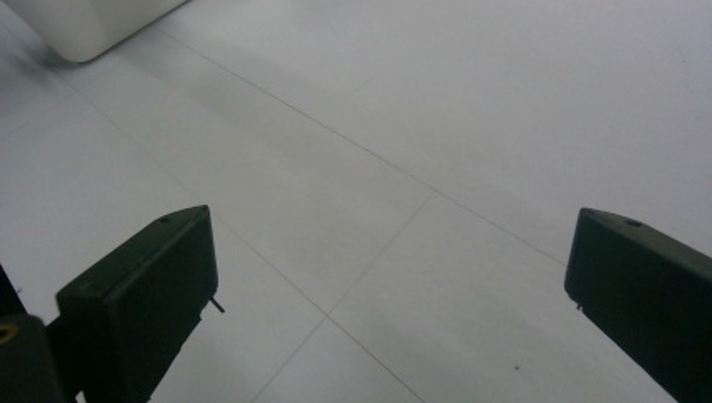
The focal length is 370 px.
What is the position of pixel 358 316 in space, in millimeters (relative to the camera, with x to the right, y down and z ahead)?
(2, 58, 183)

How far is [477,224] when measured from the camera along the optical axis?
20.0 cm

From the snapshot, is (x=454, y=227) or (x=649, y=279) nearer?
(x=649, y=279)

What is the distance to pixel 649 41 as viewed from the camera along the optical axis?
253mm

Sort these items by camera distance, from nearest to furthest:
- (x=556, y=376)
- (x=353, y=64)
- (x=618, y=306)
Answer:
(x=618, y=306) < (x=556, y=376) < (x=353, y=64)

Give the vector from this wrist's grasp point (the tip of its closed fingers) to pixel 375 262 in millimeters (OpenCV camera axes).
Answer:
(2, 27, 84)

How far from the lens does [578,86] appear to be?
24.0 centimetres

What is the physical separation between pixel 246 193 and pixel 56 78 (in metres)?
0.249

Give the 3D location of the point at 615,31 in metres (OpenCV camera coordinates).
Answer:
(0.189, -0.124, 0.263)

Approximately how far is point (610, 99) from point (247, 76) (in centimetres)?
25.9

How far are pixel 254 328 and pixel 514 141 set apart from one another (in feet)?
0.608

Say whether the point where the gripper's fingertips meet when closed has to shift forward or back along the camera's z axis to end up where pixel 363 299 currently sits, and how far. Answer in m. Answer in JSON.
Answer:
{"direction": "forward", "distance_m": 0.075}

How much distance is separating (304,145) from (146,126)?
5.18 inches

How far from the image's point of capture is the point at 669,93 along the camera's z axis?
0.747 feet

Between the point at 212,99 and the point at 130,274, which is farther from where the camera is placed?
the point at 212,99

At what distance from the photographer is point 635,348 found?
0.076 metres

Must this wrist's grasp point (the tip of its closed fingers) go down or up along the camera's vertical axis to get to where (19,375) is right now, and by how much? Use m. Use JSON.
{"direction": "down", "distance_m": 0.016}

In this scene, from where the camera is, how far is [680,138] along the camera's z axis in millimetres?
210

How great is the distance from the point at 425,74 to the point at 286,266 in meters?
0.169

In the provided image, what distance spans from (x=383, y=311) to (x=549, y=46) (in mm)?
226

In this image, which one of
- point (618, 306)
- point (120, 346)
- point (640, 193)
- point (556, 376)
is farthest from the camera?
point (640, 193)

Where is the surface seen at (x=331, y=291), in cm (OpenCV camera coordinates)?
(-1.2, 4.7, 19.2)

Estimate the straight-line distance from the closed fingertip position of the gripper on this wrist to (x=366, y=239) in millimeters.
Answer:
93

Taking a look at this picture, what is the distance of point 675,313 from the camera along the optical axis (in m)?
0.067

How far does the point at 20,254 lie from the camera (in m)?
0.232

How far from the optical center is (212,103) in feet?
0.926
